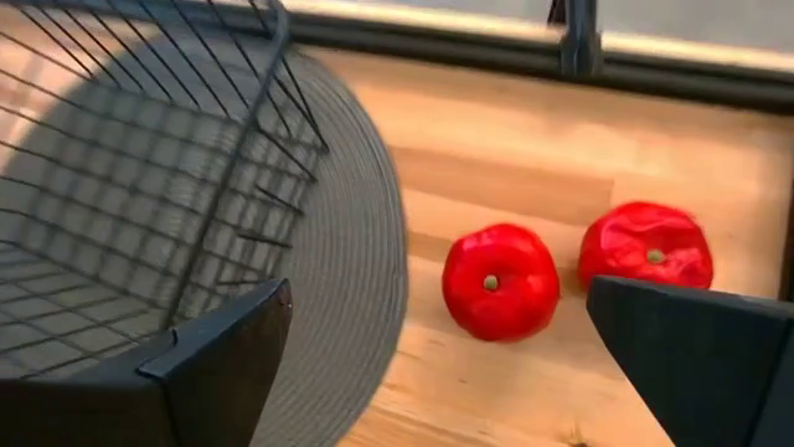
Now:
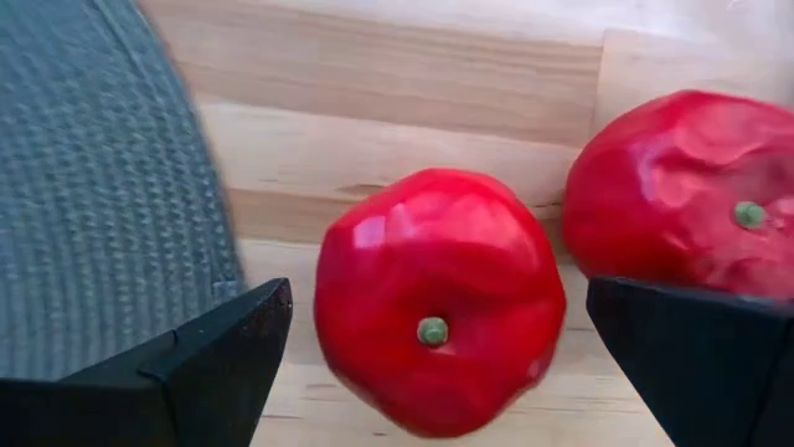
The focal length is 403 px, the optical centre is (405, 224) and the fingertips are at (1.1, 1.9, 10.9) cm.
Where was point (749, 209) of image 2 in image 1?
[655, 253]
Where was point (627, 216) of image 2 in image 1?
[594, 254]
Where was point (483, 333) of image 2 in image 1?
[514, 285]
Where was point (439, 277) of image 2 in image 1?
[497, 258]
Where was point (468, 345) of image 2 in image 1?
[507, 291]
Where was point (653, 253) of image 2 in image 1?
[602, 270]
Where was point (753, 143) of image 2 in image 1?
[658, 223]
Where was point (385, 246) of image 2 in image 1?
[475, 247]
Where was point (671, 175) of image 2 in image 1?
[615, 235]
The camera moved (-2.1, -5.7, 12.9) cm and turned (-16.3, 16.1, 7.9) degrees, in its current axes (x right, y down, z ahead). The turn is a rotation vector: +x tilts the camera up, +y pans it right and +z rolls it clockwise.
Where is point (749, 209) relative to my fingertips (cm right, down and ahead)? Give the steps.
In image 1: (655, 253)
Lens distortion: small
Without the rotation = (655, 253) rotated by (16.3, -16.1, -7.9) degrees = (517, 116)
Parallax in x = 517 - 749 = -232 px
Pixels from centre = 517 - 405 = 112 px
Depth = (focal length × move right - pixels from centre × move ahead) / parallax = (403 × (-2.1) - 112 × 12.9) / (-232) = (-846.3 - 1444.8) / (-232) = -2291.1 / (-232) = 9.9 cm
Right of the camera ≈ 8.6 cm
Down from the camera ≈ -0.4 cm
Offset = (right, down, depth) - fingertips = (8.6, -0.4, 9.9) - (1.1, 1.9, 10.9) = (7.5, -2.3, -1.0) cm
If I closed now, would that point be between the fingertips? no
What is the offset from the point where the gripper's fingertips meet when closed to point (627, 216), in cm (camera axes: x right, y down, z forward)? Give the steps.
In image 1: (594, 254)
Lens distortion: small
Without the rotation = (594, 254) rotated by (16.3, -16.1, -7.9) degrees = (466, 123)
Parallax in x = 466 - 627 = -161 px
Pixels from centre = 466 - 405 = 61 px
Depth = (focal length × move right - pixels from centre × move ahead) / parallax = (403 × (-2.1) - 61 × 12.9) / (-161) = (-846.3 - 786.9) / (-161) = -1633.2 / (-161) = 10.1 cm
Right of the camera = (x - centre x) × depth / focal length = (627 - 405) × 10.1 / 403 = 5.6 cm
Down from the camera = (y - centre y) × depth / focal length = (216 - 224) × 10.1 / 403 = -0.2 cm
Offset = (right, down, depth) - fingertips = (5.6, -0.2, 10.1) - (1.1, 1.9, 10.9) = (4.5, -2.1, -0.8) cm
If I closed now, would that point be between the fingertips? no
